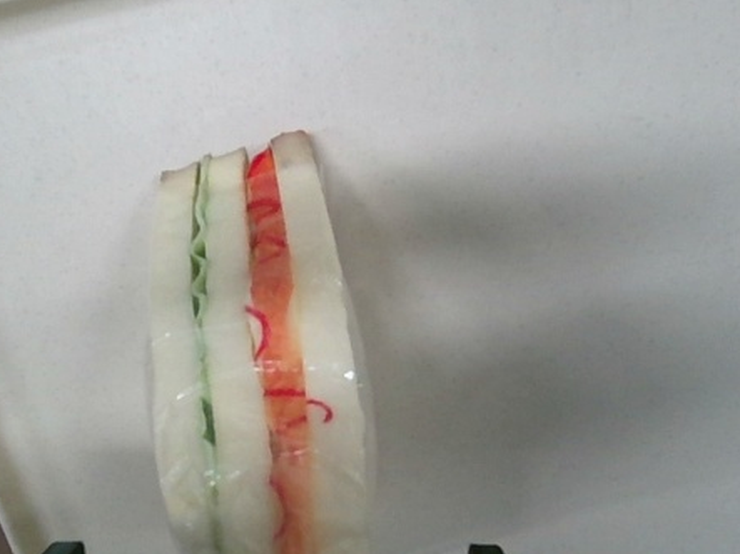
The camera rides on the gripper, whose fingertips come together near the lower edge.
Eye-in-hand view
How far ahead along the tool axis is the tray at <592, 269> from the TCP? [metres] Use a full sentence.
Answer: Counting only the direction the gripper points, the tray at <592, 269> is ahead of the jaw tips by 0.052 m.
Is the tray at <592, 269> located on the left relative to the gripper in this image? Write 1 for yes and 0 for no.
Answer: 0
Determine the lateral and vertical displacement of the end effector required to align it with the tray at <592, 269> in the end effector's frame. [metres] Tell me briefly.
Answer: Move 0.095 m to the right and 0.069 m up.
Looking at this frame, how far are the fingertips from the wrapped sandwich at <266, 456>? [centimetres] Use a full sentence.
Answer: The Euclidean distance from the gripper fingertips to the wrapped sandwich at <266, 456> is 3.9 cm.
